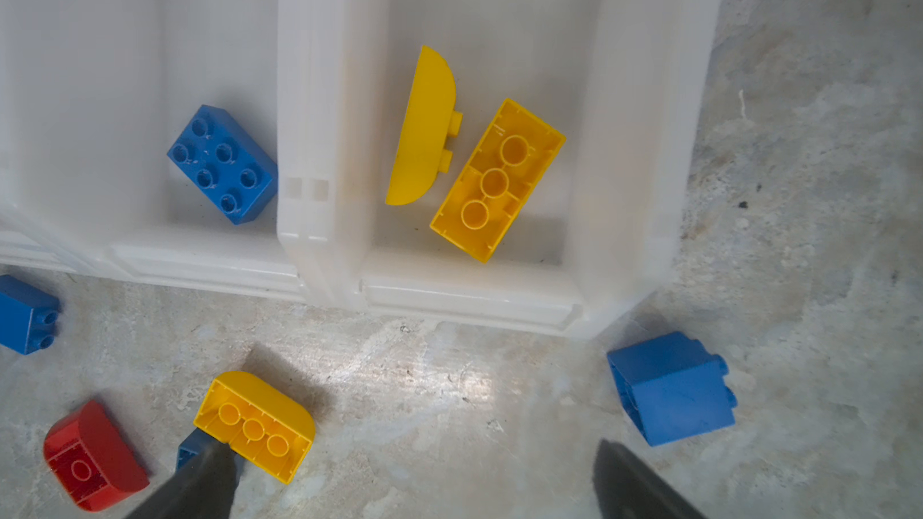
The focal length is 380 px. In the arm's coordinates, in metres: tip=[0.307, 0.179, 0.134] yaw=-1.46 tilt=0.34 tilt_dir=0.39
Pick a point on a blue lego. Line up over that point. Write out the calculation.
Blue lego: pixel (678, 398)
Going straight down, the gripper lands at: (447, 311)
Offset right in the picture ~ 0.109 m
Offset up in the picture ~ -0.026 m
Picture right, in the arm's axes = (cos(yaw), sin(yaw)) = (cos(-1.46), sin(-1.46)) = (0.111, -0.994)
Picture up, in the arm's axes = (-sin(yaw), cos(yaw)) = (0.994, 0.111)
Move = offset right * picture right + offset up * picture up = 0.109 * (0.111, -0.994) + (-0.026) * (0.994, 0.111) = (-0.014, -0.111) m
New position = tip + move = (0.307, 0.179) + (-0.014, -0.111) = (0.293, 0.068) m
Length of the move = sqrt((-0.014)**2 + (-0.111)**2) = 0.112 m
Lined up to begin with (within 0.02 m)? 0.112 >= 0.02, so no
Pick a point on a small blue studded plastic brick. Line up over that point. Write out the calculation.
Small blue studded plastic brick: pixel (15, 315)
Going straight down, the gripper lands at: (447, 311)
Offset right in the picture ~ -0.256 m
Offset up in the picture ~ -0.008 m
Picture right, in the arm's axes = (cos(yaw), sin(yaw)) = (cos(-1.46), sin(-1.46)) = (0.111, -0.994)
Picture up, in the arm's axes = (-sin(yaw), cos(yaw)) = (0.994, 0.111)
Move = offset right * picture right + offset up * picture up = -0.256 * (0.111, -0.994) + (-0.008) * (0.994, 0.111) = (-0.036, 0.254) m
New position = tip + move = (0.307, 0.179) + (-0.036, 0.254) = (0.271, 0.433) m
Length of the move = sqrt((-0.036)**2 + 0.254**2) = 0.257 m
Lined up to begin with (within 0.02 m)? 0.257 >= 0.02, so no
